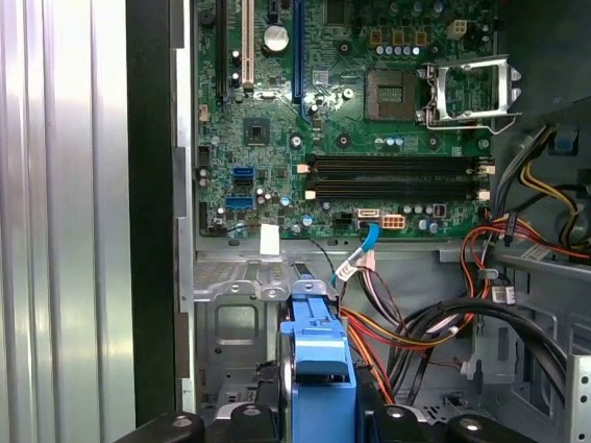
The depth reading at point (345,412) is 5.1 in.
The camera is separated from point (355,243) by 13.6 in.
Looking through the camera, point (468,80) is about 13.5 in away.
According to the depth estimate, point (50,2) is 13.3 in from the camera.
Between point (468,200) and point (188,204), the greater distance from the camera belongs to point (468,200).
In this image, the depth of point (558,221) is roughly 14.4 in.
